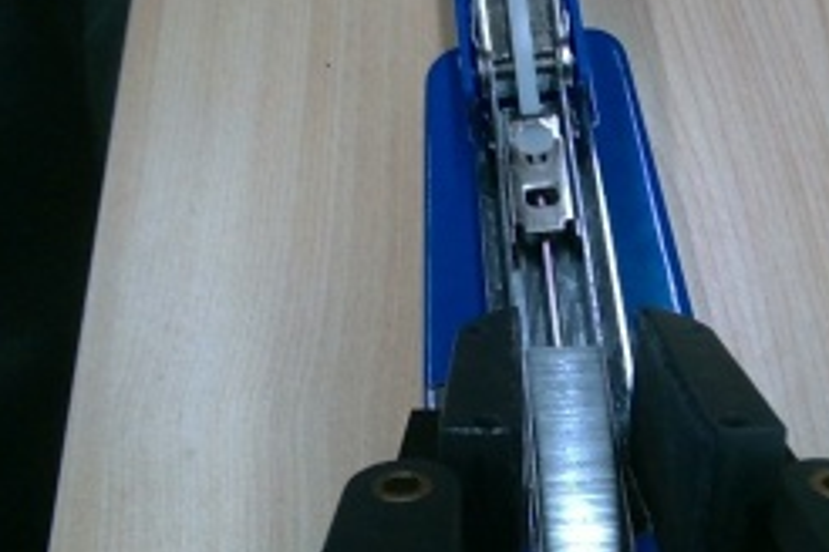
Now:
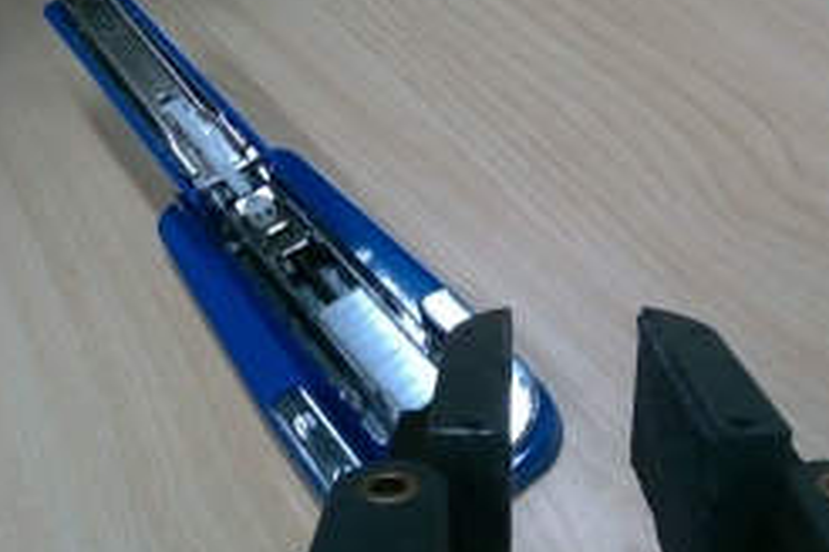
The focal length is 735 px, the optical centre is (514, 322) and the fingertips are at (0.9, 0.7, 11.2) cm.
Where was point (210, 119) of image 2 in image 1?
out of view
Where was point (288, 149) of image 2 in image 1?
[613, 33]
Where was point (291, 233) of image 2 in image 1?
[553, 201]
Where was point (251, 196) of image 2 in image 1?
[532, 123]
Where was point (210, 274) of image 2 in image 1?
[451, 168]
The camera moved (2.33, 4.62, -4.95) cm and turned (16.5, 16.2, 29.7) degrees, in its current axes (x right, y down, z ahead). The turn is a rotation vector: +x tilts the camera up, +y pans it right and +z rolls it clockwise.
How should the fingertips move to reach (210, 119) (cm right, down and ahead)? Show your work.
Match in image 1: out of view, so can't triangulate
Estimated depth ≈ 20.6 cm
Right of the camera = (x − centre x) × depth ÷ focal length = (210 − 514) × 20.6 ÷ 735 = -8.5 cm
Down from the camera = (y − centre y) × depth ÷ focal length = (119 − 322) × 20.6 ÷ 735 = -5.7 cm
Offset = (right, down, depth) − fingertips = (-8.5, -5.7, 20.6) − (0.9, 0.7, 11.2) = (-9.4, -6.4, 9.4) cm
Would closing now pinch that exact spot? no
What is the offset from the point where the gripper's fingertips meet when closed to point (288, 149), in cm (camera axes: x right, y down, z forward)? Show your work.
Match in image 1: (613, 33)
Lens distortion: small
With the camera's turn undone = (613, 33) rotated by (-16.5, -16.2, -29.7) degrees = (314, 288)
Disparity in y = 288 − 149 = 139 px
Pixels from centre = 288 − 322 = -34 px
Depth = (focal length × move down − pixels from centre × move ahead) ÷ disparity = (735 × 4.62 − (-34) × (-4.95)) ÷ 139 = (3395.7 − 168.3) ÷ 139 = 3227.4 ÷ 139 = 23.2 cm
Right of the camera = (x − centre x) × depth ÷ focal length = (288 − 514) × 23.2 ÷ 735 = -7.1 cm
Down from the camera = (y − centre y) × depth ÷ focal length = (149 − 322) × 23.2 ÷ 735 = -5.5 cm
Offset = (right, down, depth) − fingertips = (-7.1, -5.5, 23.2) − (0.9, 0.7, 11.2) = (-8.0, -6.2, 12.0) cm
Would closing now pinch that exact spot? no
